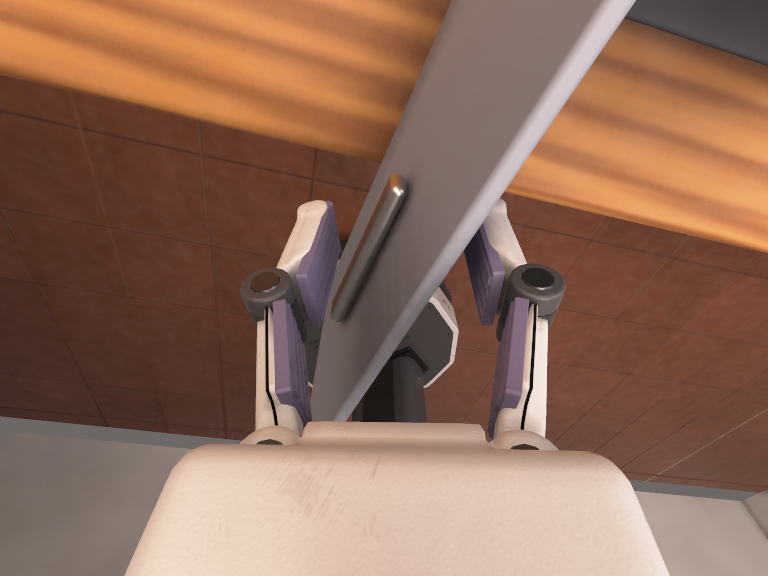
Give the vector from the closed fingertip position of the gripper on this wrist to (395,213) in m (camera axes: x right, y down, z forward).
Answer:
(-0.001, -0.017, 0.026)

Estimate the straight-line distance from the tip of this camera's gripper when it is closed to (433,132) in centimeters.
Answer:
5.3

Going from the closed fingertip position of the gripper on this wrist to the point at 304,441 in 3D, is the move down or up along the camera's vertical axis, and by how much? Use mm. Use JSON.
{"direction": "down", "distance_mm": 43}

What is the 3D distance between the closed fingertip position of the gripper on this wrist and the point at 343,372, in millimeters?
71

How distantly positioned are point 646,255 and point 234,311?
146.9 centimetres

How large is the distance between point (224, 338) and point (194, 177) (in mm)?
682

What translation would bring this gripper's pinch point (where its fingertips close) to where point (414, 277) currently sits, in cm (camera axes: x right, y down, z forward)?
(0.4, 1.3, -1.8)

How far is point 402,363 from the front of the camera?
108.3 centimetres

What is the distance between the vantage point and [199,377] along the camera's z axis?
160.6 centimetres

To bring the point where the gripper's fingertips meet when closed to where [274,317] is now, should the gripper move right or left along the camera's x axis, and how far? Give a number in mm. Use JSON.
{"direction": "left", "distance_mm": 35}

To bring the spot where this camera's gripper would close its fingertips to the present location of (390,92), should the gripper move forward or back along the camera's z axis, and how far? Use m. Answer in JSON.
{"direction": "forward", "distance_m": 0.098}

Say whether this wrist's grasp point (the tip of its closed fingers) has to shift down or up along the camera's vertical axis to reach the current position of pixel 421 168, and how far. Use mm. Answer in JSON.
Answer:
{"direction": "up", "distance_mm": 34}

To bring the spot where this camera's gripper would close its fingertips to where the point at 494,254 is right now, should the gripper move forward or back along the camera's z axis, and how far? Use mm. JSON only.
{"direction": "back", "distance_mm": 27}

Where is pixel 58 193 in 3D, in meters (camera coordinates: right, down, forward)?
(-0.946, -0.275, 1.036)

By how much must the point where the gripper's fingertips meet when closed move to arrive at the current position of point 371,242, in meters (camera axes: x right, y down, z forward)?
(-0.012, -0.005, 0.034)

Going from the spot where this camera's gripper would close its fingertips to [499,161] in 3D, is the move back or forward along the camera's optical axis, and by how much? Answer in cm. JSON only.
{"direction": "back", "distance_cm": 4.9}

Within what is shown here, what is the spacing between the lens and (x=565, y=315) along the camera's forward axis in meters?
1.38

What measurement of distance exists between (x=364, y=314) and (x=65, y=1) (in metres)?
0.25

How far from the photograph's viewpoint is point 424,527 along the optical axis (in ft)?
0.15

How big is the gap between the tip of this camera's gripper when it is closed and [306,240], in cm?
3.6
